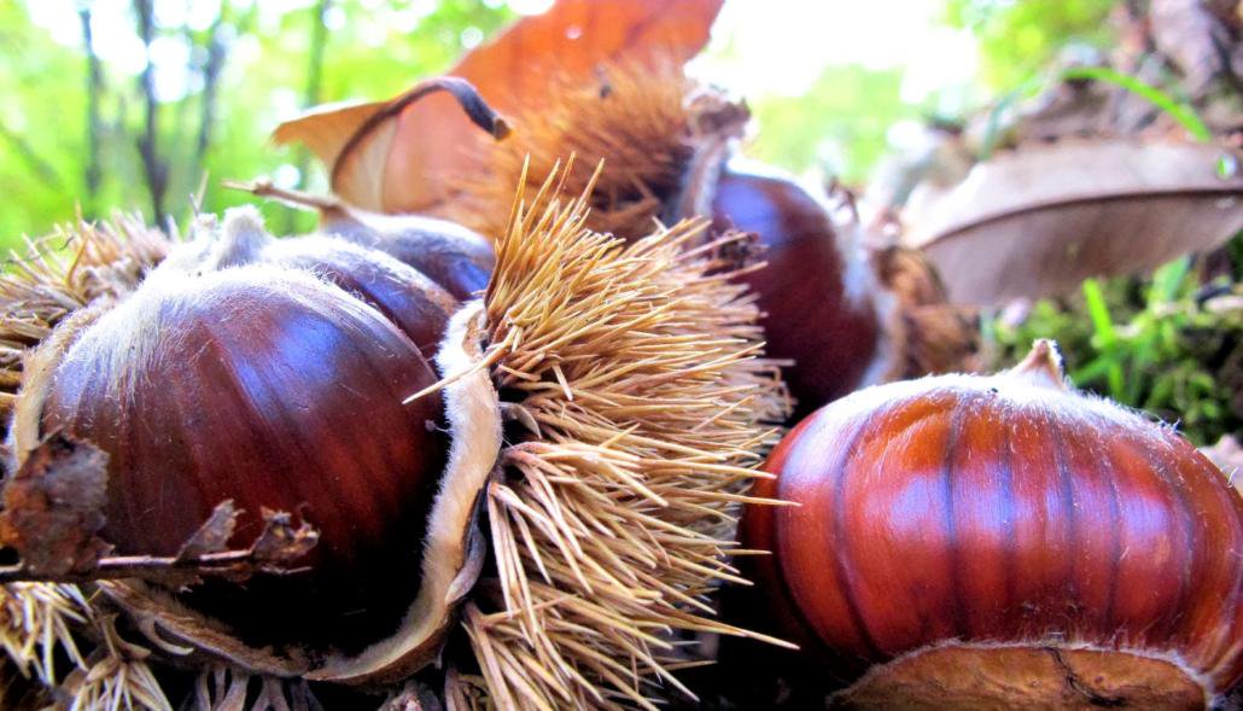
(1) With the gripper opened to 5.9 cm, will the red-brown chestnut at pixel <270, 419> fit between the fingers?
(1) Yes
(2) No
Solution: (1) Yes
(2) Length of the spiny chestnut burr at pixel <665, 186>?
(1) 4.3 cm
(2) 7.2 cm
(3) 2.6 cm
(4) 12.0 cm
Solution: (2) 7.2 cm
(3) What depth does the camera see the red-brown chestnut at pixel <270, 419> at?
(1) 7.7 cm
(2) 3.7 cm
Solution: (1) 7.7 cm
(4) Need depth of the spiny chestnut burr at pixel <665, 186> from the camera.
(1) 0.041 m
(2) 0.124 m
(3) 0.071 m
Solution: (2) 0.124 m
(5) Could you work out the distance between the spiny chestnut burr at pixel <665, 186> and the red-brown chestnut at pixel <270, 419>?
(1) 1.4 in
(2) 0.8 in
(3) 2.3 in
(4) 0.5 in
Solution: (3) 2.3 in
